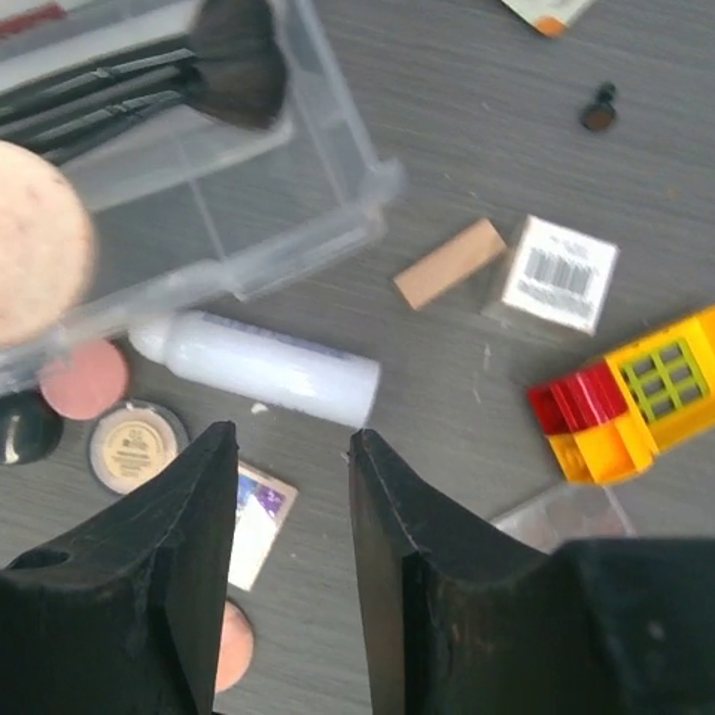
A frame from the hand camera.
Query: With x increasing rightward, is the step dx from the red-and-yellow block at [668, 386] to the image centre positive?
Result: no
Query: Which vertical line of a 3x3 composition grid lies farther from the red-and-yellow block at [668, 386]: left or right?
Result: left
